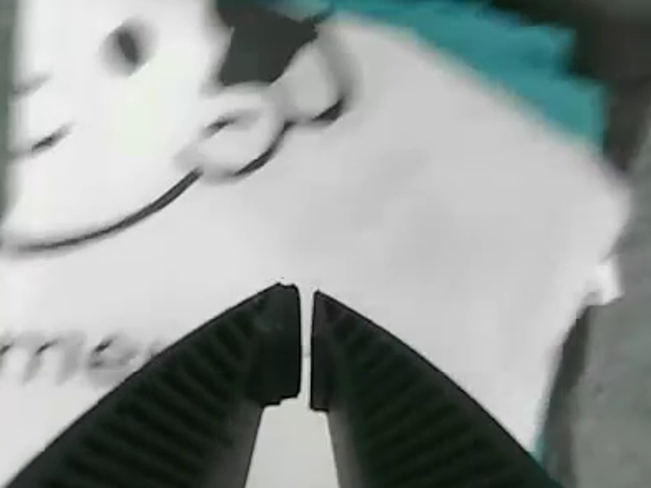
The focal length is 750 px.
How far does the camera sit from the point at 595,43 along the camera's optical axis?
0.662ft

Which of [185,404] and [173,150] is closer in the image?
[185,404]

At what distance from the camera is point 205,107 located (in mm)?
175

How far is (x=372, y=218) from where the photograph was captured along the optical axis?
7.20 inches

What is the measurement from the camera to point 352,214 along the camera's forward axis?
7.22 inches

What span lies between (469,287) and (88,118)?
99 mm

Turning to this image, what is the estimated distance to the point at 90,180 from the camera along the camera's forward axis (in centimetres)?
18.0

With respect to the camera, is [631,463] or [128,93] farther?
[631,463]

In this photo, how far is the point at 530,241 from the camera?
175mm

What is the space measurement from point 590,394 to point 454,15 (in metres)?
0.14

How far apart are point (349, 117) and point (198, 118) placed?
0.117 feet

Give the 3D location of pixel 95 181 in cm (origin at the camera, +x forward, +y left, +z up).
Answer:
(18.1, 5.5, 1.5)

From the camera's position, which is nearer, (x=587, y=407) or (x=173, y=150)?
(x=173, y=150)

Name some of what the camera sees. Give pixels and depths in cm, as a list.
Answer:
- white shirt (304, 168): 18.1 cm
- teal shirt (470, 55): 18.0 cm

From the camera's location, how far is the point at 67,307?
19.0 centimetres

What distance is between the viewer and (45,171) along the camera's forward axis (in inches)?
7.04

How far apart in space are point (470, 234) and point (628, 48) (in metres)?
0.08

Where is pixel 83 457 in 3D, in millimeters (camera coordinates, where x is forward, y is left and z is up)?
(92, 28, -25)
